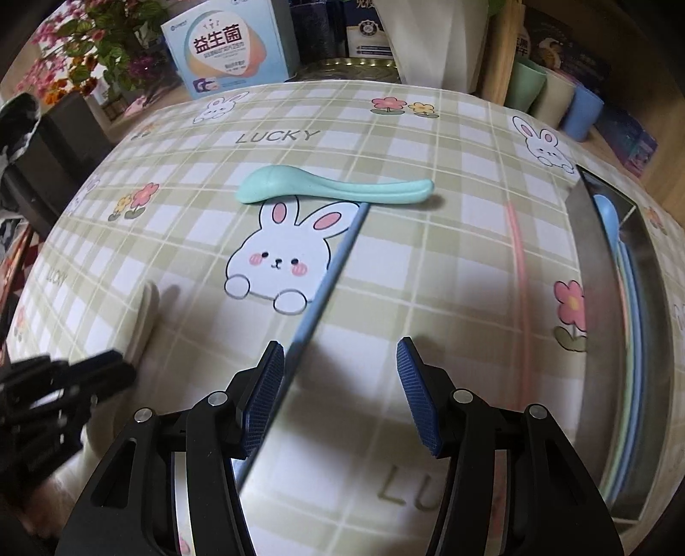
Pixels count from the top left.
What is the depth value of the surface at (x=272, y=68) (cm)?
36.9
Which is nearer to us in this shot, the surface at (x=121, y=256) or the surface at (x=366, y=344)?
surface at (x=366, y=344)
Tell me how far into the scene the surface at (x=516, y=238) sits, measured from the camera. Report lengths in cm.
15.7
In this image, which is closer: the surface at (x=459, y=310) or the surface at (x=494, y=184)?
surface at (x=459, y=310)
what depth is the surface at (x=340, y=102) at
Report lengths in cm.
26.7
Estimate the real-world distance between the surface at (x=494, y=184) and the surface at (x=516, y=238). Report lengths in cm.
5.7
